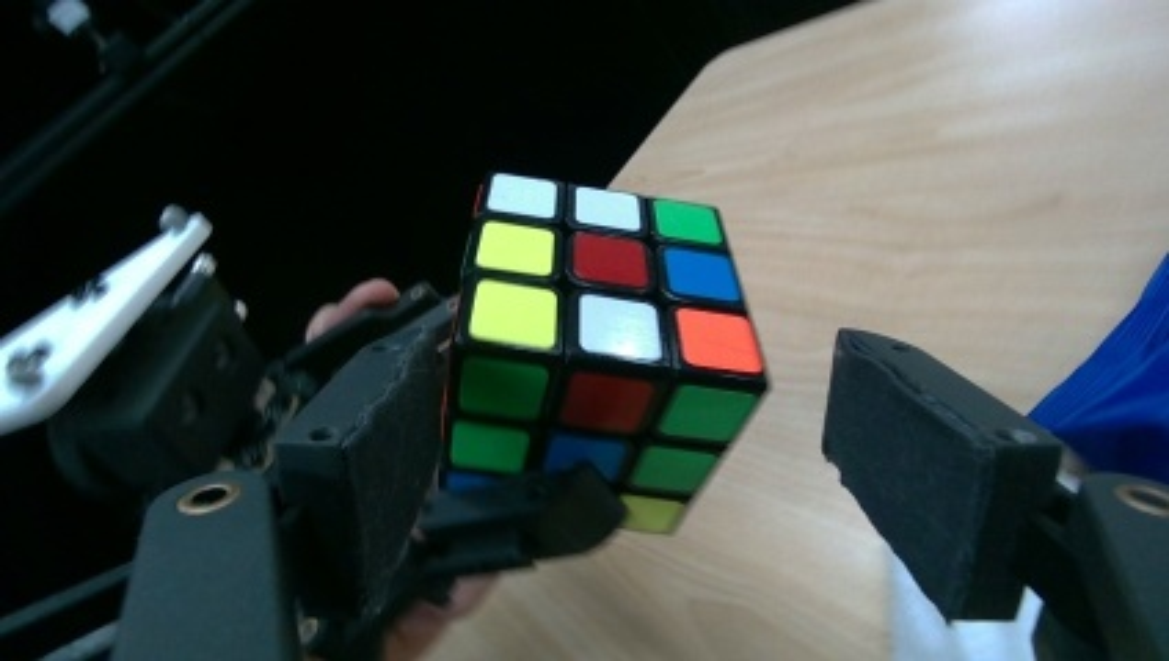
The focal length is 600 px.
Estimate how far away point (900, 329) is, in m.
0.26
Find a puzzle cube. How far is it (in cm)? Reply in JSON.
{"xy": [610, 370], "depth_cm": 11.4}
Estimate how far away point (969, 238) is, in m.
0.27
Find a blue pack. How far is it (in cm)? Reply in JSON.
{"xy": [1106, 408], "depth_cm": 16.4}
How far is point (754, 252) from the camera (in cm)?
36.4
